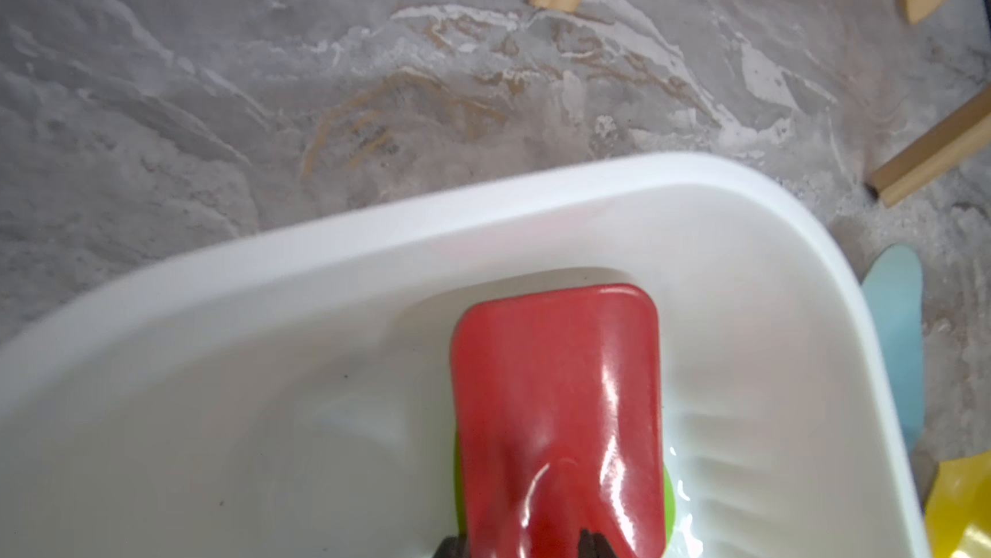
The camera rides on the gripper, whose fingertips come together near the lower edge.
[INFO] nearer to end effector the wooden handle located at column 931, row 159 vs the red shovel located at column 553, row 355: The red shovel.
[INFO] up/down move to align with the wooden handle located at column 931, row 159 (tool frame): 7.5 cm up.
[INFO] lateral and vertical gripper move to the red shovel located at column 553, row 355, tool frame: 0.8 cm right; 3.8 cm up.
